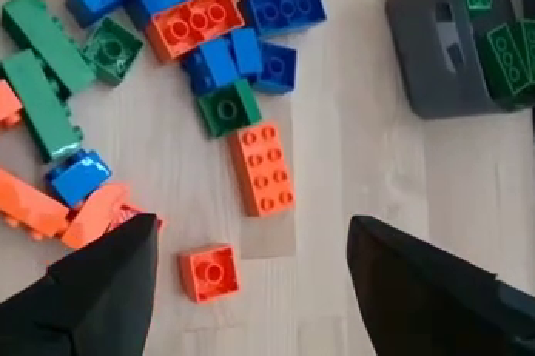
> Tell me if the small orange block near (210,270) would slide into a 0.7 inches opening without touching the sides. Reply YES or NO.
NO
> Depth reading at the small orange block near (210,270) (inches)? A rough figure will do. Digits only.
13
